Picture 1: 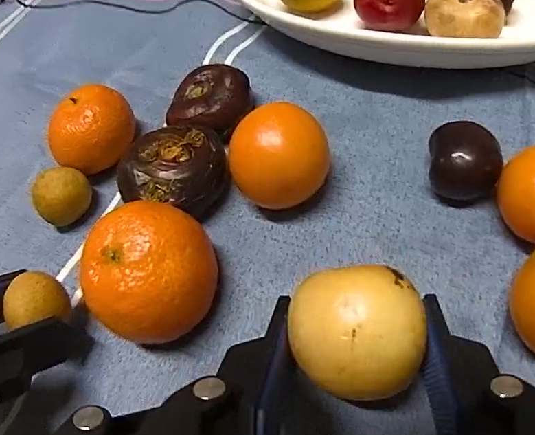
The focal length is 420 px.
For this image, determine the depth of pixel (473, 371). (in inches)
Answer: 3.2 inches
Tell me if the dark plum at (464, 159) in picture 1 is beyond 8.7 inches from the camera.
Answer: no
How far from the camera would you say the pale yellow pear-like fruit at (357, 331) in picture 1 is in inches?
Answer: 3.6 inches
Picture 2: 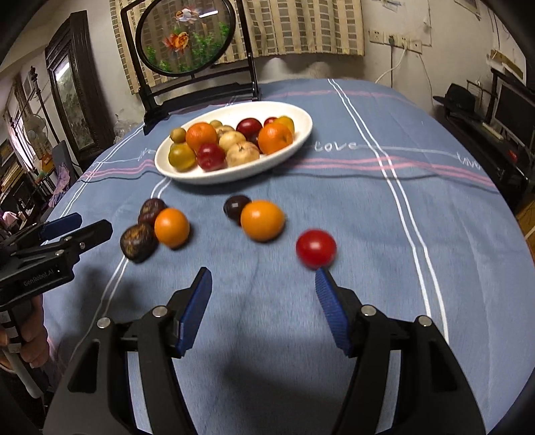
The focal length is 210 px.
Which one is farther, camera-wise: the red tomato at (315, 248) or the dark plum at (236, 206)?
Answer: the dark plum
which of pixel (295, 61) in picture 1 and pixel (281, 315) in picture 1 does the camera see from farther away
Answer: pixel (295, 61) in picture 1
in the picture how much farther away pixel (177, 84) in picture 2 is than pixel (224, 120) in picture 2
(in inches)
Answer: 3.2 inches
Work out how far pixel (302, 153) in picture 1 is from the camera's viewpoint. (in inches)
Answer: 5.6 inches
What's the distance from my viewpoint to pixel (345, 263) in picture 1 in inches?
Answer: 5.7 inches
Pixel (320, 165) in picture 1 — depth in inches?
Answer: 5.7 inches
